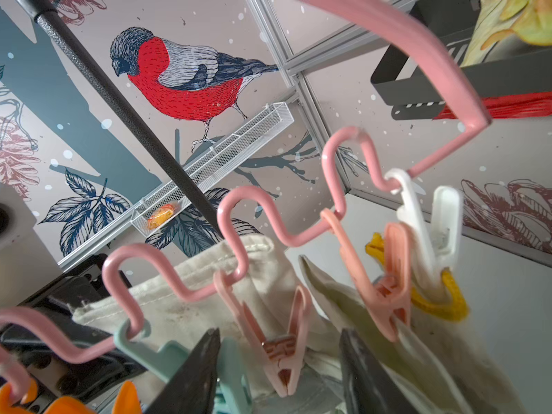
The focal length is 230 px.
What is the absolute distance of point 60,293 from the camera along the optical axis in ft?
0.505

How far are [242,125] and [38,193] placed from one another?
498 mm

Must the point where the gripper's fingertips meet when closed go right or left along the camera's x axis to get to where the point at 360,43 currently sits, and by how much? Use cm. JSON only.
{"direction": "right", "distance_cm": 14.8}

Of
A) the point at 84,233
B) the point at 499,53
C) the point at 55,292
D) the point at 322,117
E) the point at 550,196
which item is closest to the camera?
the point at 55,292

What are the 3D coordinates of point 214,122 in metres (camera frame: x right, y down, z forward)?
(-0.168, -0.215, 0.633)

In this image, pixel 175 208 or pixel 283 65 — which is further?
pixel 283 65

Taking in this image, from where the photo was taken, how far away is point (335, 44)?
1.483 ft

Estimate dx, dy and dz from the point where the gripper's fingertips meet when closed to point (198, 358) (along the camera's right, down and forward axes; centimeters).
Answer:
(-2.7, -0.4, -1.9)

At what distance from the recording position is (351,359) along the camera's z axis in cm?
7.4

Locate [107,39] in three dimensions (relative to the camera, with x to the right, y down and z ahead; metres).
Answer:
(-0.369, -0.340, 0.506)

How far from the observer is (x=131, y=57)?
53.0 cm

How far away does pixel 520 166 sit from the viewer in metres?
0.377

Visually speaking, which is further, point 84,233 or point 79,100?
point 84,233

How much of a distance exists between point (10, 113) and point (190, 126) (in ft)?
1.138

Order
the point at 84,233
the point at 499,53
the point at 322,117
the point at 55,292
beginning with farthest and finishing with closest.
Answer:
1. the point at 322,117
2. the point at 84,233
3. the point at 499,53
4. the point at 55,292

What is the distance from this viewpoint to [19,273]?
14.7 cm

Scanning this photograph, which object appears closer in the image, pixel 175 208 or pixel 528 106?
pixel 528 106

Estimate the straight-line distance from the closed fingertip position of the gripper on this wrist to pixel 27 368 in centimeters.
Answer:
15.3

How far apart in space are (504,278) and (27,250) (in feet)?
1.981

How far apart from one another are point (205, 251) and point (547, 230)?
1.870ft

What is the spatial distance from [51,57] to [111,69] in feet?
0.332

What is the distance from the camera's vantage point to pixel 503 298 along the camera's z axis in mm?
375

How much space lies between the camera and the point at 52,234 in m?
0.557

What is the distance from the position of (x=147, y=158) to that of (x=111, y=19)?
27.9 cm

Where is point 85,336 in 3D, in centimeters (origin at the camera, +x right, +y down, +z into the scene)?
(-10.7, 6.8, 13.2)

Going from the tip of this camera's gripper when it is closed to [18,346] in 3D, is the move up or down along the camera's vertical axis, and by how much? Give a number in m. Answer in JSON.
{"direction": "down", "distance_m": 0.022}

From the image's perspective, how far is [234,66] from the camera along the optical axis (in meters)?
0.615
